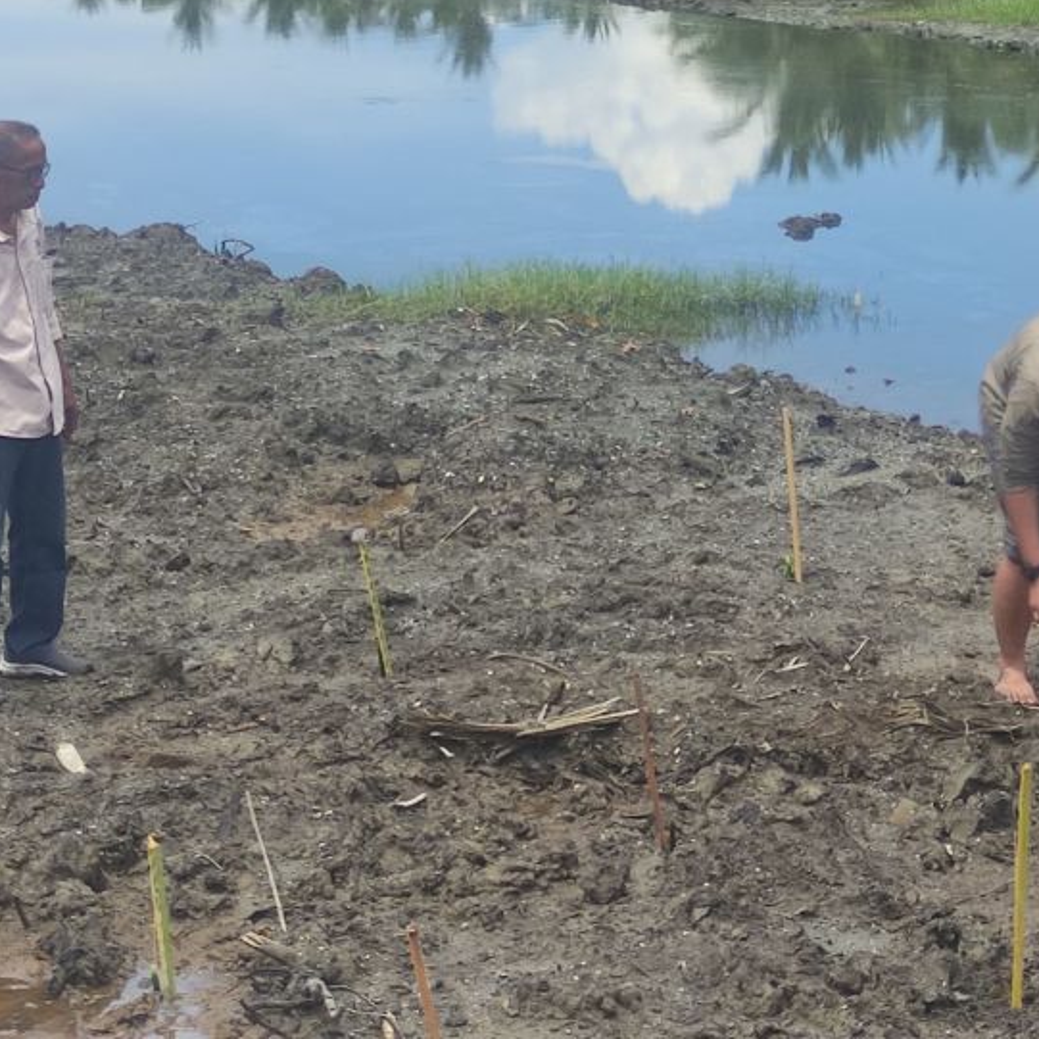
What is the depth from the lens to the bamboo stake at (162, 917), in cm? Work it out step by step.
Edge pixels: (154, 834), (167, 999)
Physical size parallel to the image plane: about 36.3 cm
Apparent size = sqrt((167 - 154)^2 + (999 - 834)^2) = 166 px
Focal length: about 2400 px
Depth = focal length * physical size / apparent size = 2400 * 36.3 / 166 = 524.8 cm
